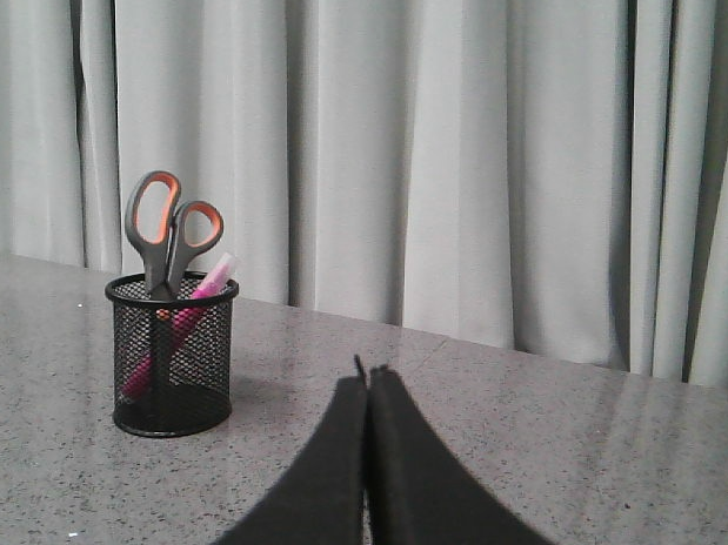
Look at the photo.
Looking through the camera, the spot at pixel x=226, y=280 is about 43.8 centimetres away.
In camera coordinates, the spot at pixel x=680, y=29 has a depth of 52.8 centimetres.
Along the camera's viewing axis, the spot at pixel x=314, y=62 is 69.7 centimetres out.
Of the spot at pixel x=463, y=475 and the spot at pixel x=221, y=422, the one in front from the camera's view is the spot at pixel x=463, y=475.
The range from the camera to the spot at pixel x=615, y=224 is 60.6 centimetres.
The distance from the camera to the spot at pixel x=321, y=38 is 65.2 centimetres.
